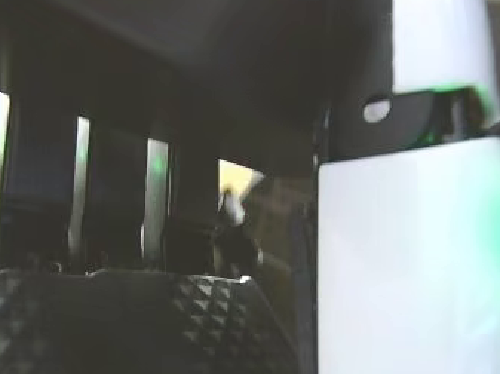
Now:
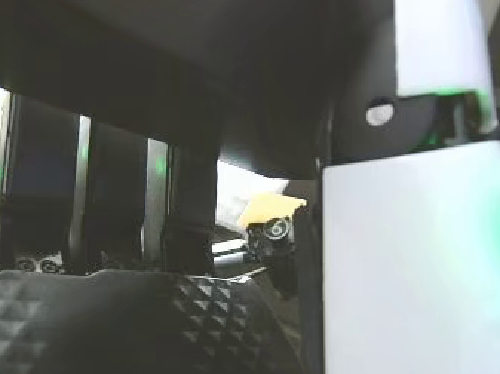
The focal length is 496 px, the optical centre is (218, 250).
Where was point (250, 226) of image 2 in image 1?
hidden
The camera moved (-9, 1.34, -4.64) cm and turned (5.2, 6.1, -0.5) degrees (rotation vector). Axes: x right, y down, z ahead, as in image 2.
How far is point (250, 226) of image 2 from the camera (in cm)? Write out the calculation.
In image 1: hidden, so can't triangulate
Estimated depth ≈ 44.0 cm
